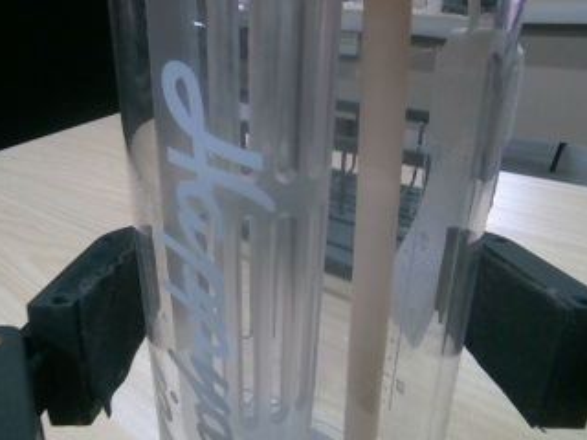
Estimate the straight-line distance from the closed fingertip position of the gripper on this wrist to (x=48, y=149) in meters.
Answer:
0.523

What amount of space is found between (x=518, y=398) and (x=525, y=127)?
169.0 centimetres

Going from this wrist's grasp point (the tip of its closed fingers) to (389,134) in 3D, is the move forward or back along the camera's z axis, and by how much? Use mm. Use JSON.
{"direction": "back", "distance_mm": 52}

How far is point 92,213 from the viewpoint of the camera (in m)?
0.364

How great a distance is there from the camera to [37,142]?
0.531 metres

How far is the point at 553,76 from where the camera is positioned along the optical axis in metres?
1.389

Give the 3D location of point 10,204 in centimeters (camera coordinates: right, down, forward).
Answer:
(-28.6, -1.6, 37.8)

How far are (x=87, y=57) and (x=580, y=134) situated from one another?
165.5cm

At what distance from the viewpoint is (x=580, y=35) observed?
50.97 inches

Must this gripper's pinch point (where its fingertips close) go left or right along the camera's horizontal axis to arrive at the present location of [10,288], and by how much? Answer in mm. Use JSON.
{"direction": "left", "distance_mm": 206}

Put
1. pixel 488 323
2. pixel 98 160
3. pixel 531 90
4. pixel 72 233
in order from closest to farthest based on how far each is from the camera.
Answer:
pixel 488 323 → pixel 72 233 → pixel 98 160 → pixel 531 90

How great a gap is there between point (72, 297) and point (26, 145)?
22.82 inches

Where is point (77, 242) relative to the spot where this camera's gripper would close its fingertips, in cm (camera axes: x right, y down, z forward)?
(-18.2, 1.3, 21.0)

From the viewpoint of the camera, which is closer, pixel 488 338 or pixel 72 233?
pixel 488 338

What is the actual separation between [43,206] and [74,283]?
373mm

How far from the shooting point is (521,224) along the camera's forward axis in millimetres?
353

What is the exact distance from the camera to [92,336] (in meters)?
0.066

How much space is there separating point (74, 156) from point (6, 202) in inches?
4.78

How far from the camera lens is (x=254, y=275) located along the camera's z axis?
6.7 cm

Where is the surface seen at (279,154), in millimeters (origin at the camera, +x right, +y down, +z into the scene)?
(-2, -10, 61)

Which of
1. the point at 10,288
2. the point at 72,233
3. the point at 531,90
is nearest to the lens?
the point at 10,288

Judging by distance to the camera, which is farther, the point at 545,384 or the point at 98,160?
the point at 98,160

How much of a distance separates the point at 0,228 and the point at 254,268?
1.240 ft

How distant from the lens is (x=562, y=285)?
0.074 meters

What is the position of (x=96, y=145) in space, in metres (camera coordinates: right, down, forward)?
(-0.267, -0.101, 0.519)

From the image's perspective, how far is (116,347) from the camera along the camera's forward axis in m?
0.074

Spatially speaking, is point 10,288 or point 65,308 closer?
point 65,308
